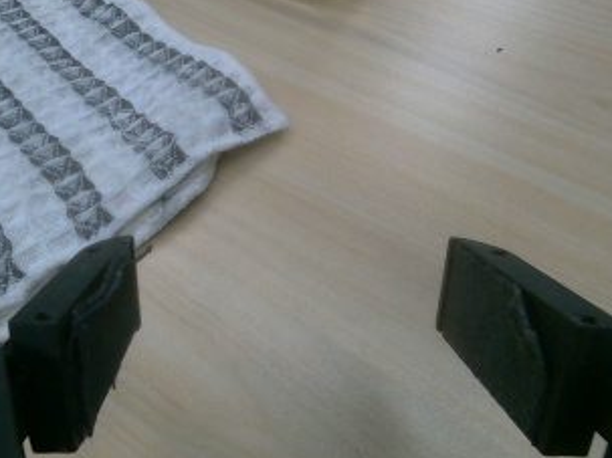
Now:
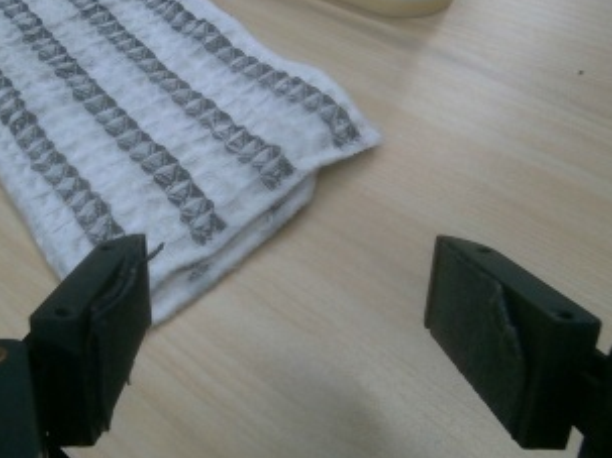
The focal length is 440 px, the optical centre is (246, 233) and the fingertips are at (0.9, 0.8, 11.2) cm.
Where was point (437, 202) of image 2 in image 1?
[342, 187]
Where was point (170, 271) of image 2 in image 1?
[49, 269]
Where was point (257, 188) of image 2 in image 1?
[147, 178]
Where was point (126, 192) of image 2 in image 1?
[10, 187]
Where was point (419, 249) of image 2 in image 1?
[319, 236]
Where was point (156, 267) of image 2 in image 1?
[32, 265]
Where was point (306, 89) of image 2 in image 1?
[209, 73]
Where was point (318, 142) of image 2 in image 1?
[214, 127]
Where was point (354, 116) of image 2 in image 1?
[258, 99]
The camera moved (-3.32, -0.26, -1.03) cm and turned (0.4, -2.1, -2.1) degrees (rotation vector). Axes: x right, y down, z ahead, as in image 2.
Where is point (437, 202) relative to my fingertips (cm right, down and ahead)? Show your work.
In image 1: (342, 187)
Lens distortion: small
Without the rotation = (342, 187) rotated by (-0.4, 2.1, 2.1) degrees = (361, 194)
Parallax in x = 361 − 437 = -76 px
Pixels from centre = 361 − 246 = 115 px
Depth = (focal length × move right − pixels from centre × move ahead) / parallax = (440 × (-3.32) − 115 × (-1.03)) / (-76) = (-1460.8 − (-118.45)) / (-76) = -1342.35 / (-76) = 17.7 cm
Right of the camera = (x − centre x) × depth / focal length = (437 − 246) × 17.7 / 440 = 7.7 cm
Down from the camera = (y − centre y) × depth / focal length = (202 − 233) × 17.7 / 440 = -1.2 cm
Offset = (right, down, depth) − fingertips = (7.7, -1.2, 17.7) − (0.9, 0.8, 11.2) = (6.8, -2.0, 6.5) cm
Between the fingers? no
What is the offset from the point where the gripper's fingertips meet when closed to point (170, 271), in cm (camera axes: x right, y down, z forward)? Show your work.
In image 1: (49, 269)
Lens distortion: small
Without the rotation = (49, 269) rotated by (-0.4, 2.1, 2.1) degrees = (67, 265)
Parallax in x = 67 − 170 = -103 px
Pixels from centre = 67 − 246 = -179 px
Depth = (focal length × move right − pixels from centre × move ahead) / parallax = (440 × (-3.32) − (-179) × (-1.03)) / (-103) = (-1460.8 − 184.37) / (-103) = -1645.17 / (-103) = 16.0 cm
Right of the camera = (x − centre x) × depth / focal length = (170 − 246) × 16.0 / 440 = -2.8 cm
Down from the camera = (y − centre y) × depth / focal length = (271 − 233) × 16.0 / 440 = 1.4 cm
Offset = (right, down, depth) − fingertips = (-2.8, 1.4, 16.0) − (0.9, 0.8, 11.2) = (-3.7, 0.6, 4.8) cm
Between the fingers? no
